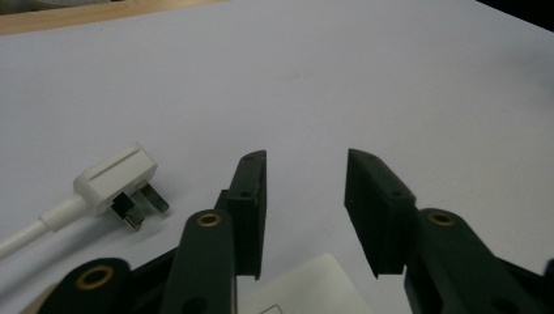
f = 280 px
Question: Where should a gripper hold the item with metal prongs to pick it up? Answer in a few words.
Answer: By its white plastic body.

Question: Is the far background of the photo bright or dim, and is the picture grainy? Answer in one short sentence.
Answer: The lighting is rather dim and the picture looks a little grainy.

Question: I'd like the distance from the camera to the white plug @ (119, 185). Report lengths in cm. Tell me briefly.
Answer: The white plug @ (119, 185) sits about 13.4 centimetres away.

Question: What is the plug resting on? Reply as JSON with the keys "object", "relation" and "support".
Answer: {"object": "plug", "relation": "on", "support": "white surface"}

